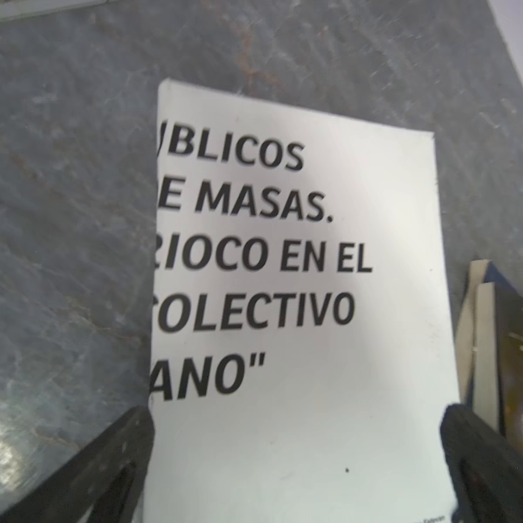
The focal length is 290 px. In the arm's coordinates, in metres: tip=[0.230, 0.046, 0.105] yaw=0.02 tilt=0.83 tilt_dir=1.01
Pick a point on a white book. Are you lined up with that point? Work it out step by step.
White book: pixel (297, 272)
Going straight down, the gripper lands at: (209, 382)
Error right in the image ≈ 0.054 m
Error up in the image ≈ 0.062 m
Image right, in the arm's axes = (cos(yaw), sin(yaw)) = (cos(0.02), sin(0.02)) = (1.000, 0.020)
Image up, in the arm's axes = (-sin(yaw), cos(yaw)) = (-0.020, 1.000)
Move = error right × image right + error up × image up = 0.054 × (1.000, 0.020) + 0.062 × (-0.020, 1.000) = (0.053, 0.063) m
New position = tip + move = (0.230, 0.046) + (0.053, 0.063) = (0.283, 0.109) m
Distance to move = √(0.053² + 0.063²) = 0.082 m
Lined up (within 0.02 m)? 0.082 ≥ 0.02, so no
